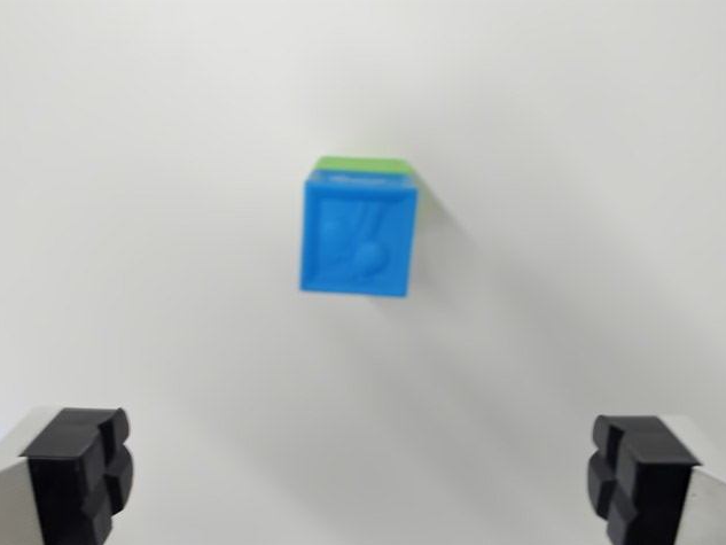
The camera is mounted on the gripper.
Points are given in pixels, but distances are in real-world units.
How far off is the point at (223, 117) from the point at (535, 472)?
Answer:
0.333 m
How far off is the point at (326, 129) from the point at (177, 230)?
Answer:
0.117 m
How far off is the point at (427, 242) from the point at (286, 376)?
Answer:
0.137 m
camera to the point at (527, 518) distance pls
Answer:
0.443 m
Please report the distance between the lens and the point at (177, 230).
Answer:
0.382 m
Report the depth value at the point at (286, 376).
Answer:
0.411 m
